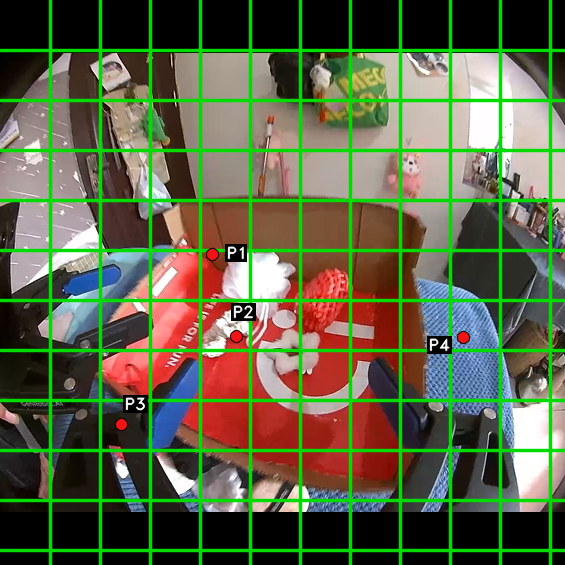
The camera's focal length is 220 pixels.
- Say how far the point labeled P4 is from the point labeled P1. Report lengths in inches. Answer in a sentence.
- That's roughly 17 inches.
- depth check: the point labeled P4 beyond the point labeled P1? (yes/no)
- no
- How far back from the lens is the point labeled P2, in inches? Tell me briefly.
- 9 inches or so.
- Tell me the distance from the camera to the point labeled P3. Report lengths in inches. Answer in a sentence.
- I'd say 2 inches.
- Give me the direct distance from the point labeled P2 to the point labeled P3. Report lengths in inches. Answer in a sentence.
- It comes to 7 inches.
